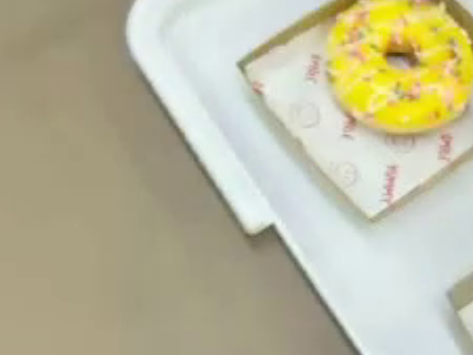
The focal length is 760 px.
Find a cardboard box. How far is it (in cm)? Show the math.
Pixel: (345, 152)
Edge pixels: (325, 5), (456, 166)
Size in the image = sqrt((456 - 325)^2 + (166 - 5)^2) = 208 px
Real size ≈ 13.2 cm
Depth = focal length * real size / size in the image = 760 * 13.2 / 208 = 48.2 cm
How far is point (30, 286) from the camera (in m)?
0.424
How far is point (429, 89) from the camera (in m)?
0.441
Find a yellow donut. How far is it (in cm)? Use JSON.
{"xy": [425, 95], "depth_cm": 44.1}
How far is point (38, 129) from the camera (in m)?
0.459
